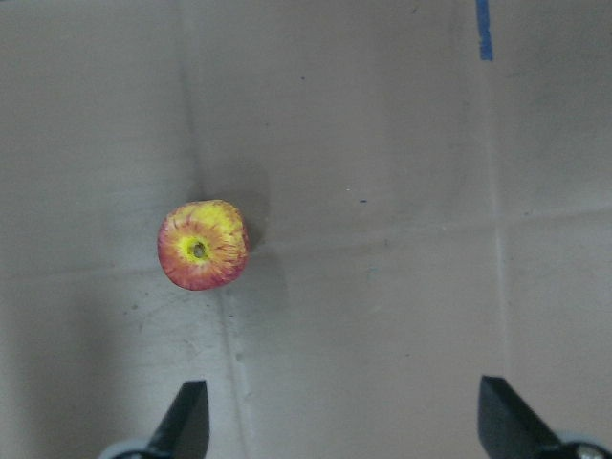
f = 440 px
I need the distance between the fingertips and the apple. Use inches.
7.4 in

